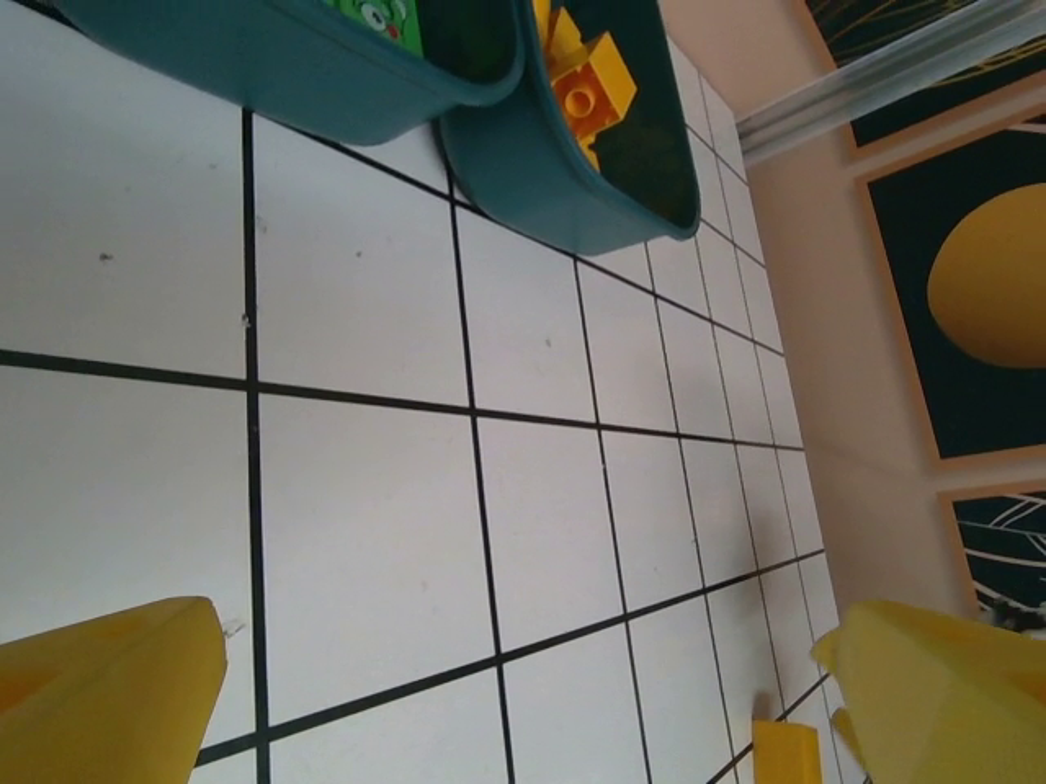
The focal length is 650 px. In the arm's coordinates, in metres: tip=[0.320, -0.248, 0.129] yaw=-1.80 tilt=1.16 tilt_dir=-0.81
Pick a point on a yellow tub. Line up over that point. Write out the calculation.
Yellow tub: at (564, 164)
Going straight down, the gripper lands at: (156, 648)
Error right in the picture ≈ 0.089 m
Error up in the picture ≈ 0.184 m
Picture right, in the arm's axes = (cos(yaw), sin(yaw)) = (cos(-1.80), sin(-1.80)) = (-0.227, -0.974)
Picture up, in the arm's axes = (-sin(yaw), cos(yaw)) = (0.974, -0.227)
Move = error right × picture right + error up × picture up = 0.089 × (-0.227, -0.974) + 0.184 × (0.974, -0.227) = (0.159, -0.128) m
Target = tip + move = (0.320, -0.248) + (0.159, -0.128) = (0.479, -0.376) m
Distance to move = √(0.159² + (-0.128)²) = 0.204 m
Lined up to begin with (within 0.02 m)? 0.204 ≥ 0.02, so no
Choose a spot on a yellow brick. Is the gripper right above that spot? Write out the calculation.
Yellow brick: at (785, 752)
Going straight down, the gripper lands at: (156, 648)
Error right in the picture ≈ 0.383 m
Error up in the picture ≈ -0.048 m
Picture right, in the arm's axes = (cos(yaw), sin(yaw)) = (cos(-1.80), sin(-1.80)) = (-0.227, -0.974)
Picture up, in the arm's axes = (-sin(yaw), cos(yaw)) = (0.974, -0.227)
Move = error right × picture right + error up × picture up = 0.383 × (-0.227, -0.974) + (-0.048) × (0.974, -0.227) = (-0.134, -0.362) m
Target = tip + move = (0.320, -0.248) + (-0.134, -0.362) = (0.186, -0.610) m
Distance to move = √((-0.134)² + (-0.362)²) = 0.386 m
Lined up (within 0.02 m)? 0.386 ≥ 0.02, so no
